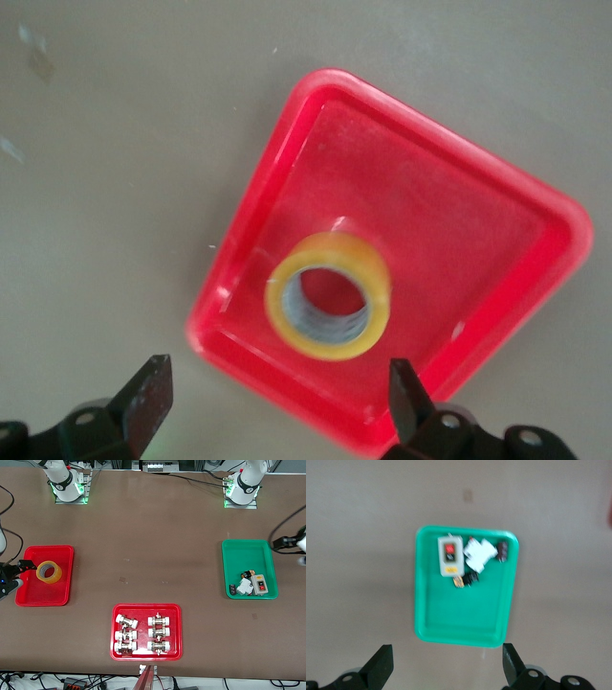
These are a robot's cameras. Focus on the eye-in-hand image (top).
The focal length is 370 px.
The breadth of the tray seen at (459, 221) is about 26 cm.
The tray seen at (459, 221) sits 32 cm from the camera.
